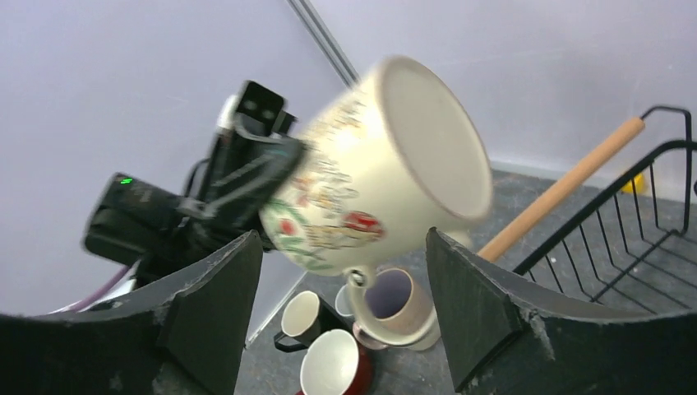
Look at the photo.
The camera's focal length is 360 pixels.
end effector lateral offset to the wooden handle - 30.2 centimeters right
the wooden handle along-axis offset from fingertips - 21.2 centimeters
